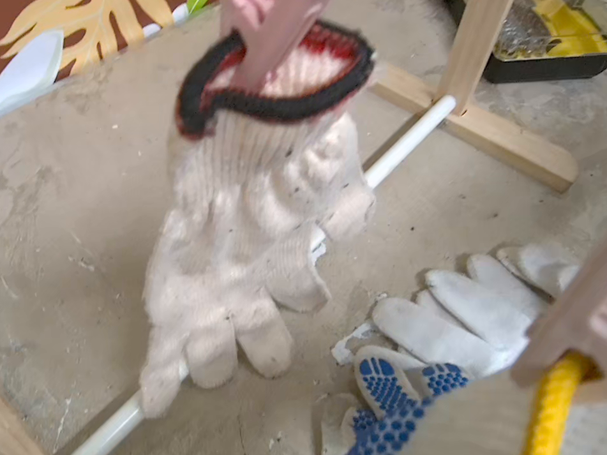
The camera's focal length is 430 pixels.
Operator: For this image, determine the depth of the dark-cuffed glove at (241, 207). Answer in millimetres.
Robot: approximately 154 millimetres
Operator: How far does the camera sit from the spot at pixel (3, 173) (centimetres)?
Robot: approximately 35.2 centimetres
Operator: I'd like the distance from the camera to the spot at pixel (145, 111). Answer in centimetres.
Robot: approximately 41.7 centimetres
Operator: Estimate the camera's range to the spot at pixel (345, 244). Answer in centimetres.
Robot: approximately 34.2 centimetres
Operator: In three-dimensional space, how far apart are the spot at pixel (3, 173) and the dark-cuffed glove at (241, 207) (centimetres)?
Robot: approximately 32.3 centimetres
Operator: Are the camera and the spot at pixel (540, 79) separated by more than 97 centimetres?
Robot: no
